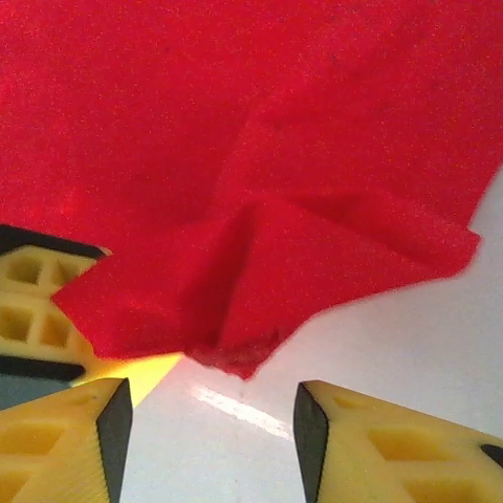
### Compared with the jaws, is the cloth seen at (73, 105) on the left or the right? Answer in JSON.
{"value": "left"}

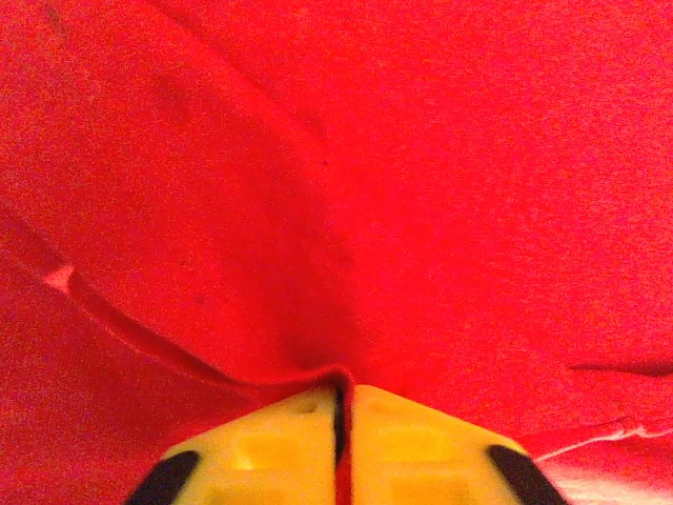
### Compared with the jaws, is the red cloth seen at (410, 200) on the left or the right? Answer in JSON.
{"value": "right"}

